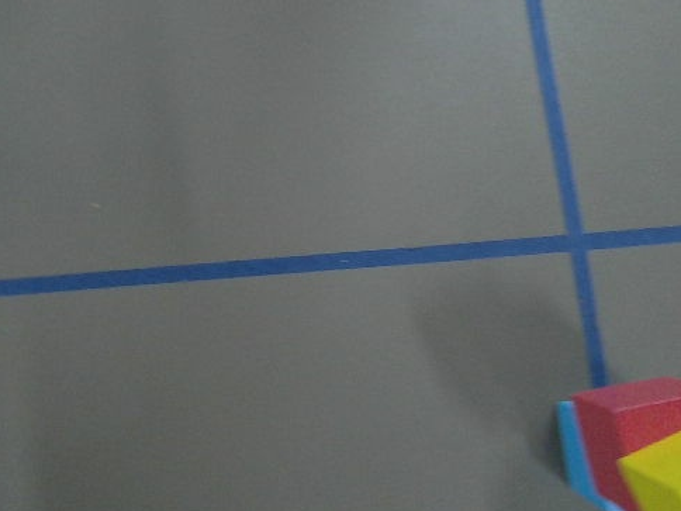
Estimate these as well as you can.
Based on this photo, what's the distance between point column 369, row 332 and point column 86, row 34?
[a] 63.1 cm
[b] 39.8 cm
[c] 25.1 cm
c
Measure point column 396, row 493 to point column 65, row 209, straight line.
[a] 25.5 cm
[b] 38.2 cm
a
Does point column 369, row 332 sit beyond the 30 cm mark from the camera?
[a] No
[b] Yes
b
Camera-to-point column 342, row 27 range?
[a] 9.3 cm
[b] 39.5 cm
[c] 19.2 cm
[d] 4.5 cm
b
How far apart, point to point, are point column 367, row 80 and point column 342, row 27?
[a] 6.3 cm
[b] 3.7 cm
[c] 10.6 cm
[d] 2.2 cm
b
Estimate depth: point column 367, row 80.
[a] 39.4 cm
[b] 72.2 cm
a
What's the distance to point column 86, row 34 from the camera position?
[a] 39.0 cm
[b] 13.2 cm
[c] 7.7 cm
[d] 22.7 cm
a
Along the viewing direction, how far away is point column 396, row 493?
[a] 58.1 cm
[b] 37.9 cm
b
